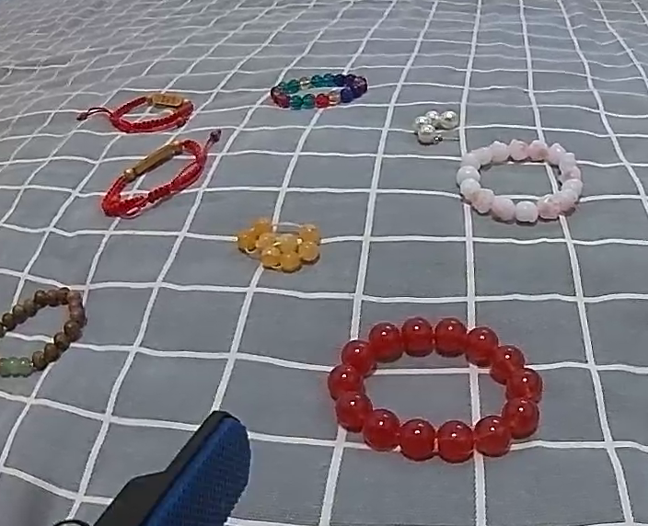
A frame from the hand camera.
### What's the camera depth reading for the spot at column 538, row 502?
6.4 inches.

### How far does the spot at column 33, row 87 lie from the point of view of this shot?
20.9 inches.

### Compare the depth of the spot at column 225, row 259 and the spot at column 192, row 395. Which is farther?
The spot at column 225, row 259.

